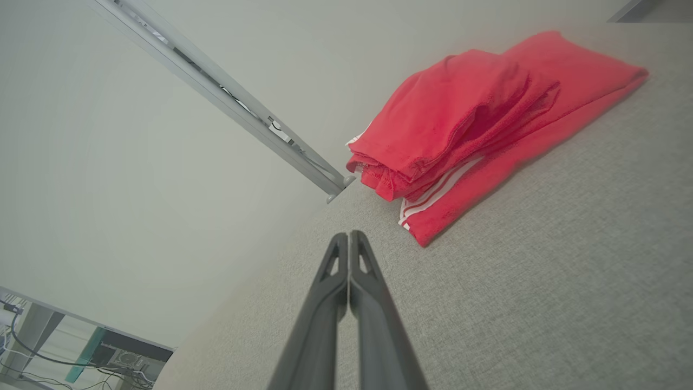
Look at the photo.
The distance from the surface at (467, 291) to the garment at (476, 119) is 143 mm.
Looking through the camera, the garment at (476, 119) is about 225 mm away.
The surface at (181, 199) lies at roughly 751 mm from the camera.
